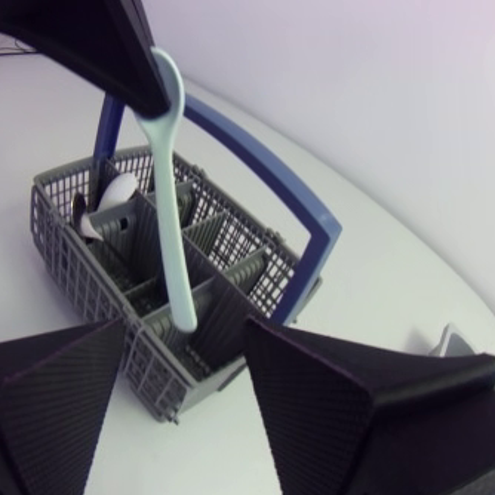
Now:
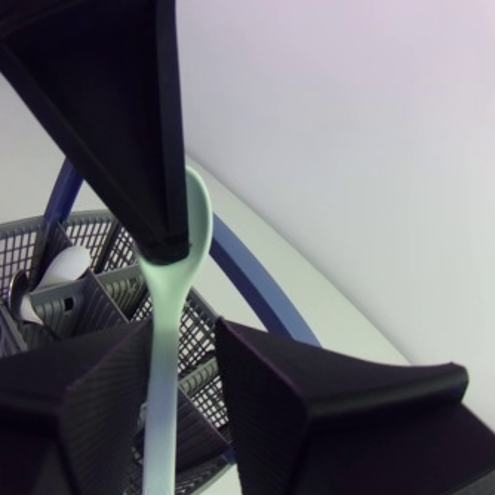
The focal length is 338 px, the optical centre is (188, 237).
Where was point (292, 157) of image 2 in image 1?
[320, 86]
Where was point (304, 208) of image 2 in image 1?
[339, 132]
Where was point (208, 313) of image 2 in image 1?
[241, 212]
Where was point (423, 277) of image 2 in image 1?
[462, 189]
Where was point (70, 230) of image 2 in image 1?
[118, 165]
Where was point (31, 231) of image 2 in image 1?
[84, 170]
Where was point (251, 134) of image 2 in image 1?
[277, 70]
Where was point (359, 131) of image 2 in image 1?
[378, 52]
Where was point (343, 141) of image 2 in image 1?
[364, 64]
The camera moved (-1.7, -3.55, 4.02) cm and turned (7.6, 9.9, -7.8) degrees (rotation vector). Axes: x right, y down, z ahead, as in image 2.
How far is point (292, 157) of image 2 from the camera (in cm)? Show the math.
Match in image 1: (320, 86)
Lens distortion: too large to triangulate
Depth by eye ≈ 69.7 cm
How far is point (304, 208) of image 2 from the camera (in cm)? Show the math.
Match in image 1: (339, 132)
Lens distortion: too large to triangulate
Depth by eye ≈ 70.3 cm
